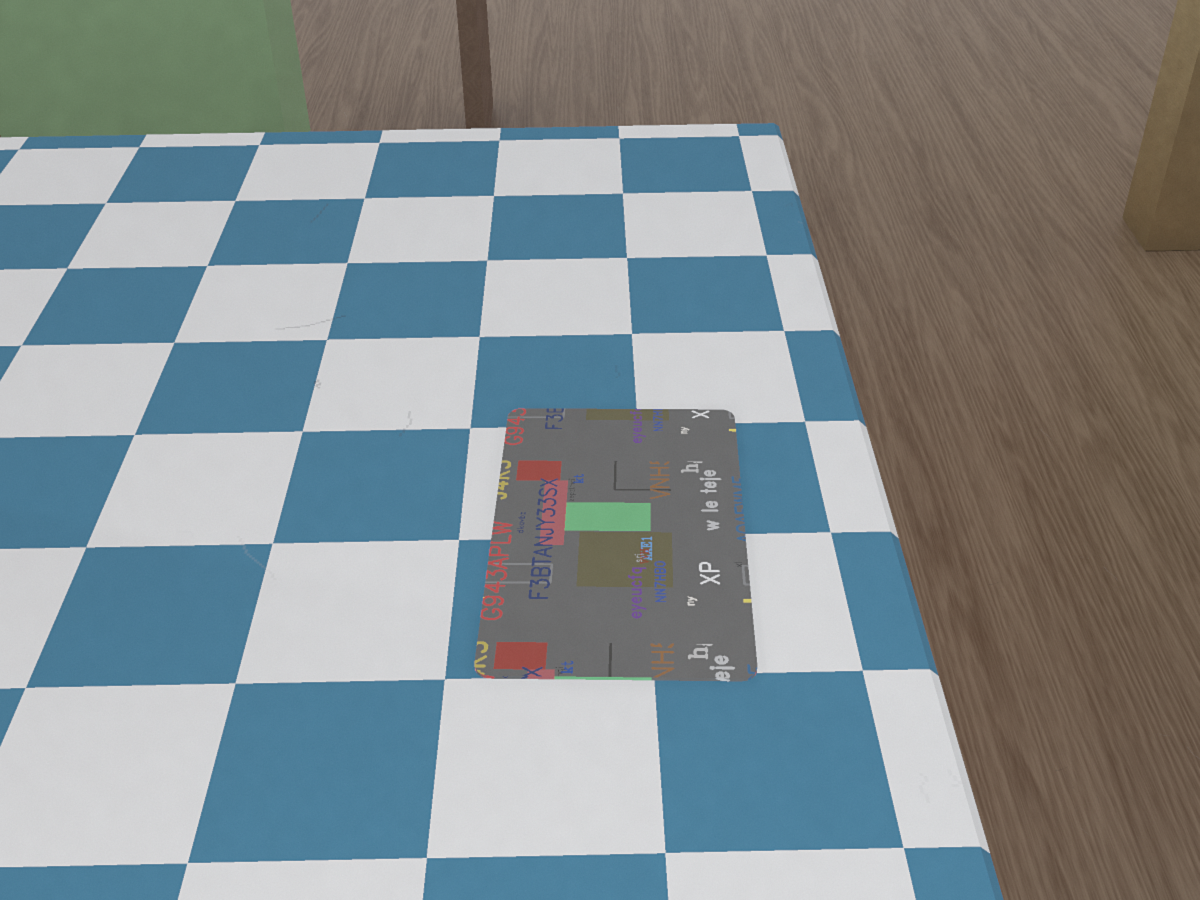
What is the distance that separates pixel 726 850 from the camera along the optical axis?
22.2cm

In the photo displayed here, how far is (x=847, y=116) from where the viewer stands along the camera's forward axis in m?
2.693

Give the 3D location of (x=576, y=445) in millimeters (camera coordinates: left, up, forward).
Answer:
(5, 1, 308)

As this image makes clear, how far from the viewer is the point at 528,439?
310mm

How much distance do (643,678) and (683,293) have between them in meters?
0.141

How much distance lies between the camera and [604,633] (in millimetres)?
260

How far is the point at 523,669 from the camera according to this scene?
25.3cm

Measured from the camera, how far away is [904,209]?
93.55 inches

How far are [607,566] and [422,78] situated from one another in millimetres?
2756

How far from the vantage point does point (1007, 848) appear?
51.88 inches

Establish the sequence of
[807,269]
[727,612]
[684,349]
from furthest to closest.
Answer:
[807,269] > [684,349] > [727,612]

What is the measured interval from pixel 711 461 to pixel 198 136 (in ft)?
0.788

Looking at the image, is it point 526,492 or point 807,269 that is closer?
point 526,492

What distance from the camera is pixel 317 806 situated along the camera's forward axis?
9.04 inches

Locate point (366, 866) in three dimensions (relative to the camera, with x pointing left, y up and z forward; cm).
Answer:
(3.9, -6.9, 22.0)

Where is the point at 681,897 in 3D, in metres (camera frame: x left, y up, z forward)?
(-0.013, -0.072, 0.215)

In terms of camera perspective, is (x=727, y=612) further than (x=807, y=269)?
No

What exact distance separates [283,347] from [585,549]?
0.367 feet

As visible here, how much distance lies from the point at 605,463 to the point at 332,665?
0.263 feet

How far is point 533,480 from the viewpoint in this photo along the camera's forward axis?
0.298 metres

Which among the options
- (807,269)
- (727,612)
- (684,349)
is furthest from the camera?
(807,269)

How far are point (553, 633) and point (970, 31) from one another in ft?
10.129
